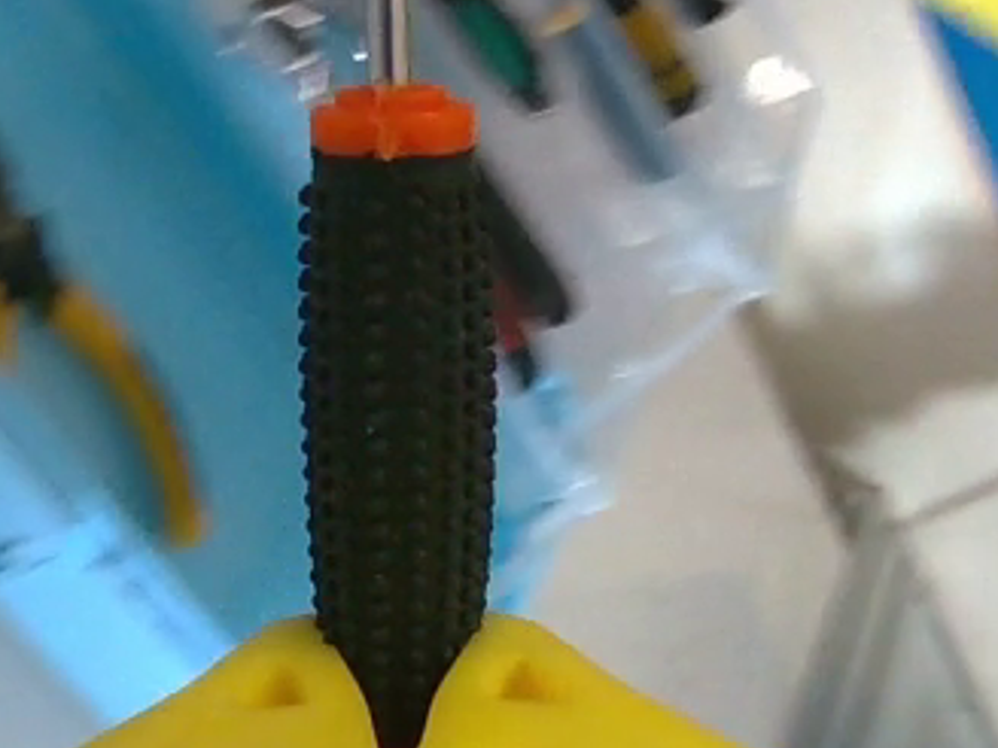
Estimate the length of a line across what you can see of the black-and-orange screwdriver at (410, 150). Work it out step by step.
True size ≈ 1.1 cm
Edge pixels: (314, 150), (473, 150)
Size in pixels = 473 − 314 = 159 px
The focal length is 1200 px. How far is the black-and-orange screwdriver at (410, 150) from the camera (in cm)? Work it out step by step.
Distance from the camera = focal length × true size / size in pixels = 1200 × 1.1 / 159 = 8.3 cm
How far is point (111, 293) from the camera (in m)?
0.335
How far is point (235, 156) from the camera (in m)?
0.364
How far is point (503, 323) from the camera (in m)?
0.325
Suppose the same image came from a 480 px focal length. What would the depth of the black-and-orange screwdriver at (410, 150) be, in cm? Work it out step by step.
Distance from the camera = focal length × true size / size in pixels = 480 × 1.1 / 159 = 3.3 cm
